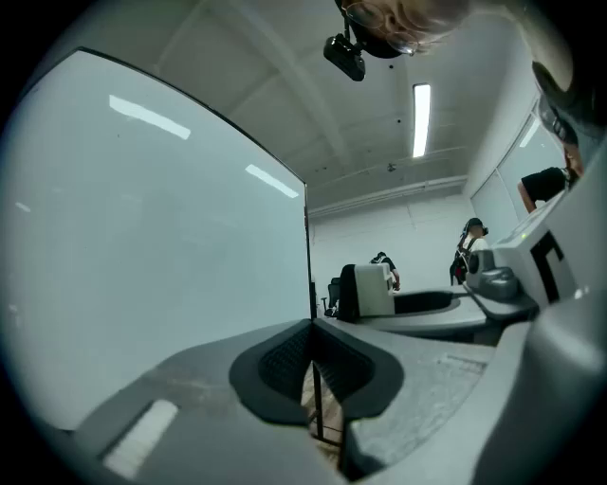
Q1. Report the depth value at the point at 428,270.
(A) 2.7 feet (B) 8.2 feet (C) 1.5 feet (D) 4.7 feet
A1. (B) 8.2 feet

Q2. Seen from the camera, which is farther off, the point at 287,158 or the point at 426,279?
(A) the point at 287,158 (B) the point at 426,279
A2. (A) the point at 287,158

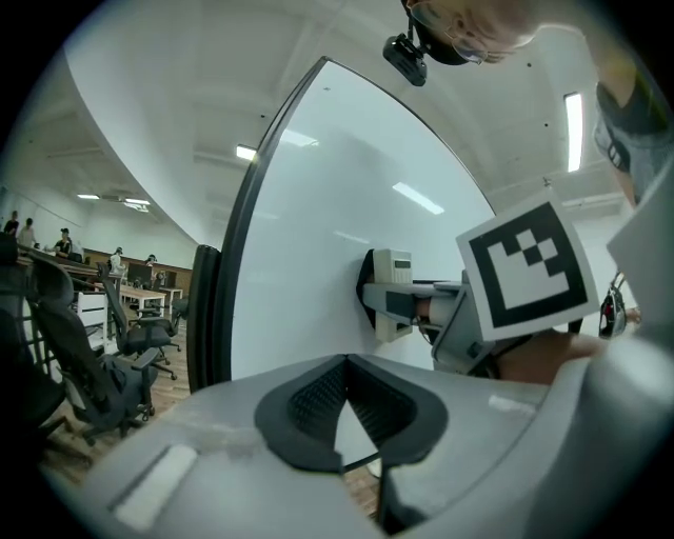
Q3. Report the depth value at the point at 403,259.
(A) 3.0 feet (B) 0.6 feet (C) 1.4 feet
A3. (B) 0.6 feet

